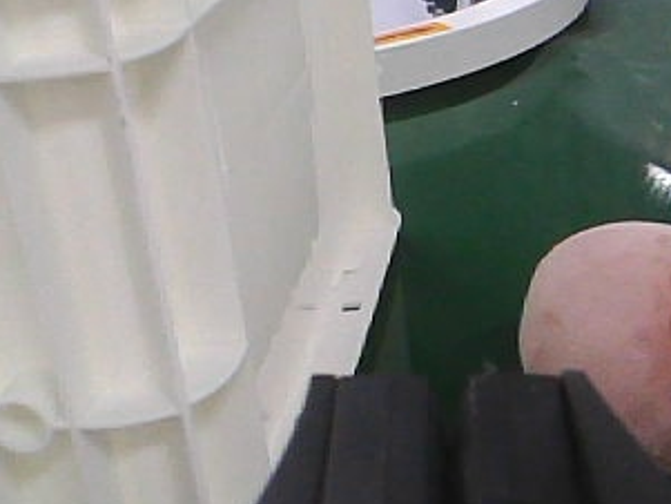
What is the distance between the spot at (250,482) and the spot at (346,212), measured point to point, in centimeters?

20.8 cm

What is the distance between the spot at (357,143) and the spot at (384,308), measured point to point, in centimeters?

7.4 cm

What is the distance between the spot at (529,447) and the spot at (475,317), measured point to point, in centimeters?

36.7 cm

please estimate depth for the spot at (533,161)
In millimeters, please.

605 mm

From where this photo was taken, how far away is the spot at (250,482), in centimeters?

30.6 cm

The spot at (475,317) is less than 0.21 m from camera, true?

no

